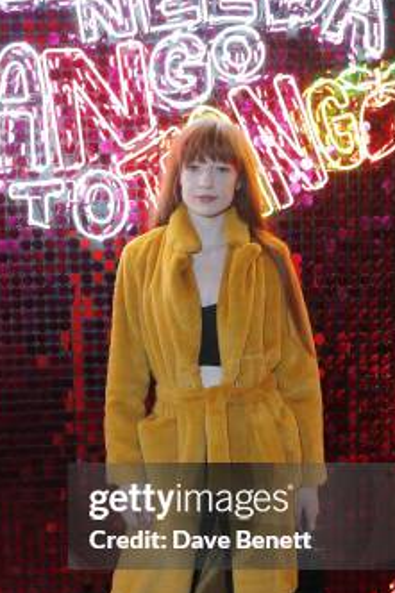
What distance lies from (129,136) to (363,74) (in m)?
0.75

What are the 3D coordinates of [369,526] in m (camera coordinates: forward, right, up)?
(3.02, 0.57, -0.77)

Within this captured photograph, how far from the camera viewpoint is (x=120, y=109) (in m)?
2.77

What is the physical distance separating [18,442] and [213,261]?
0.91m

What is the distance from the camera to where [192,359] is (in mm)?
2515

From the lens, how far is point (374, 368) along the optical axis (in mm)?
2957

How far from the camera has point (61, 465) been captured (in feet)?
9.54

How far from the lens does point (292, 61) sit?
111 inches

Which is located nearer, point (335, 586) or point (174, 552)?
point (174, 552)

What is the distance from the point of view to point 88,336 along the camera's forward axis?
2860mm

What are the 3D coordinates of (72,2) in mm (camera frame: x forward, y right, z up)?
(2735, -378, 884)

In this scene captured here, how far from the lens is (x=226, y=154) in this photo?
2.54m

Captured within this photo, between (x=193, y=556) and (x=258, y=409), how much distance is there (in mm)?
463

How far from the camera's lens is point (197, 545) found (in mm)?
2573

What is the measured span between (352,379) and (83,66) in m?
1.31

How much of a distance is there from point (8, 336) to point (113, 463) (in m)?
0.56

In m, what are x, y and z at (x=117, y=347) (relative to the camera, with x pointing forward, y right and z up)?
(2.63, -0.24, -0.15)

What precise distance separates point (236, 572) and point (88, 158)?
1316 mm

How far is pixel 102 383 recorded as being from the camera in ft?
9.47
